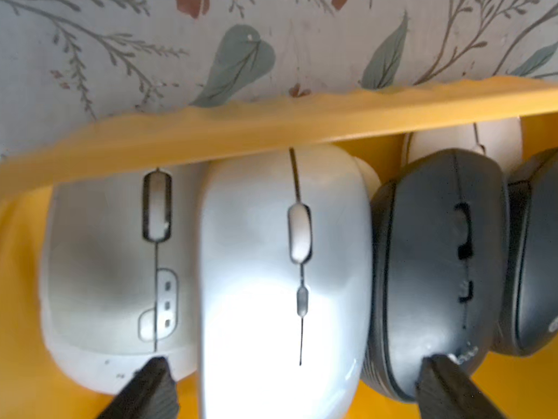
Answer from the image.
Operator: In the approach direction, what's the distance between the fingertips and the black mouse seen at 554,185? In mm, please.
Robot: 53 millimeters.
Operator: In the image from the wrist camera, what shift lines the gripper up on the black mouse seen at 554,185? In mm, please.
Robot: 96 millimeters right, 23 millimeters up.
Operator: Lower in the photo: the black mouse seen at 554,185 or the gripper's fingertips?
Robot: The gripper's fingertips.
